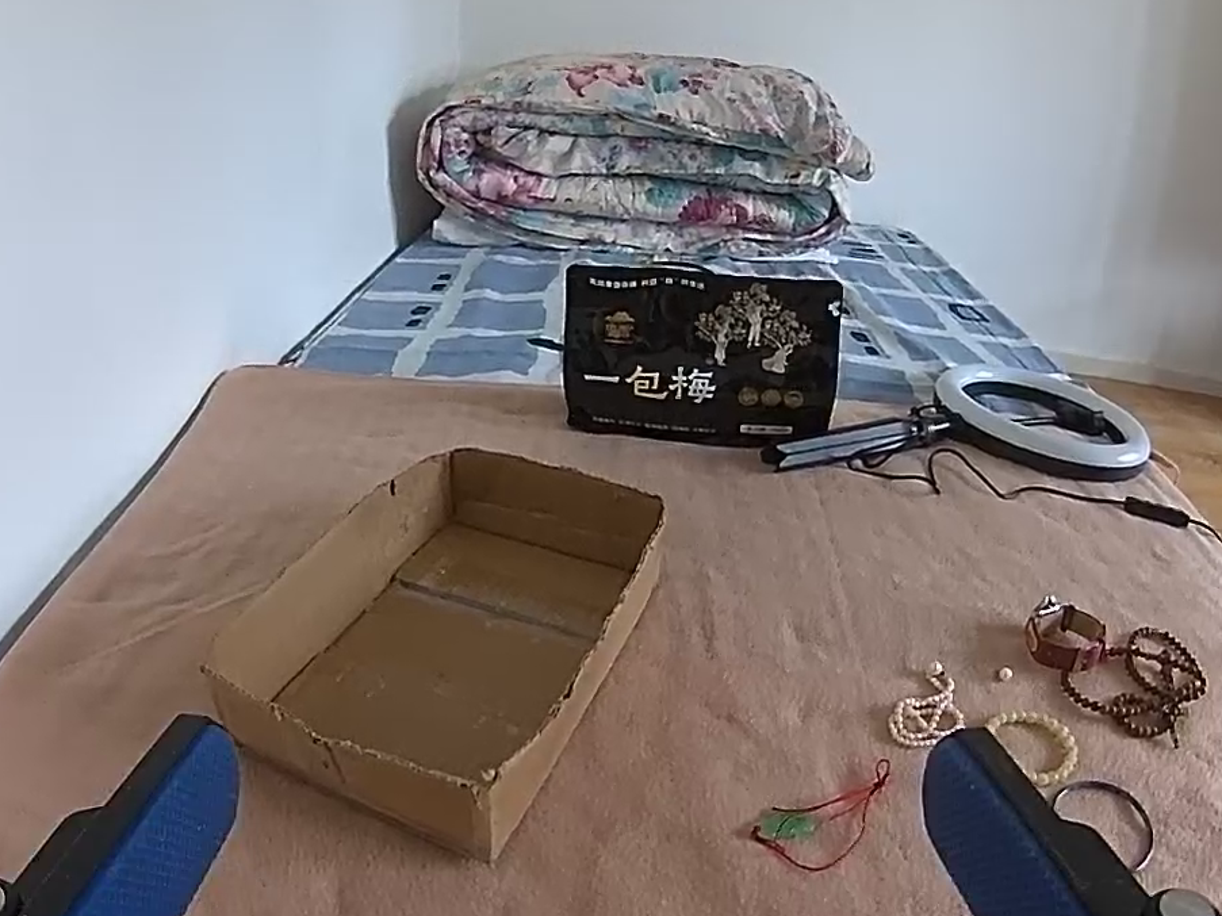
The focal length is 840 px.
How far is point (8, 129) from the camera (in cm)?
41.7
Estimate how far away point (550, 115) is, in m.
1.23
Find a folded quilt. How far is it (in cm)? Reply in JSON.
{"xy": [638, 158], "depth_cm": 128.6}
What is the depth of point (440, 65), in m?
1.50
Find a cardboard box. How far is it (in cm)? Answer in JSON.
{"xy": [435, 639], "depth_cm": 49.0}
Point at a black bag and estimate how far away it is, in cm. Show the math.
Position in the image: (704, 367)
Edge pixels: (679, 441), (693, 264)
Size in pixels = √((693 - 679)² + (441 - 264)²) = 178 px
Physical size ≈ 15.4 cm
Distance from the camera = focal length · physical size / size in pixels = 840 · 15.4 / 178 = 72.7 cm
